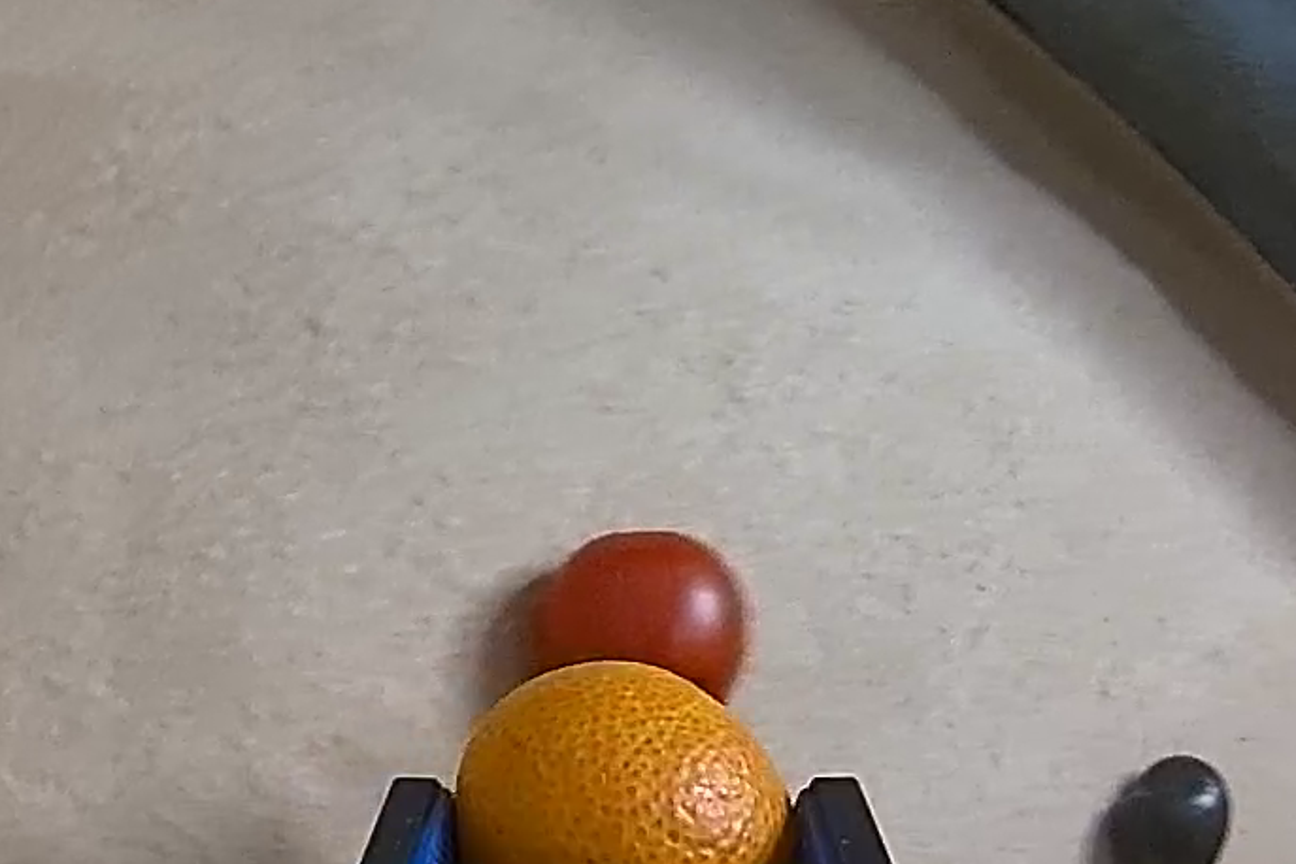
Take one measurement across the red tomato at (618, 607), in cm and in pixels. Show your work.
Actual size ≈ 3.3 cm
Edges: (526, 595), (749, 624)
Apparent size = √((749 - 526)² + (624 - 595)²) = 225 px
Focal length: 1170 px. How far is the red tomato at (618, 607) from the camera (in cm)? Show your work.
Depth = focal length · actual size / apparent size = 1170 · 3.3 / 225 = 17.2 cm
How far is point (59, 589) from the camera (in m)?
0.145
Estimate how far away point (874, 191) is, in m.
0.249
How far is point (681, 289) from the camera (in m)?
0.214
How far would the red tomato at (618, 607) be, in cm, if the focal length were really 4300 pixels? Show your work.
Depth = focal length · actual size / apparent size = 4300 · 3.3 / 225 = 63.1 cm
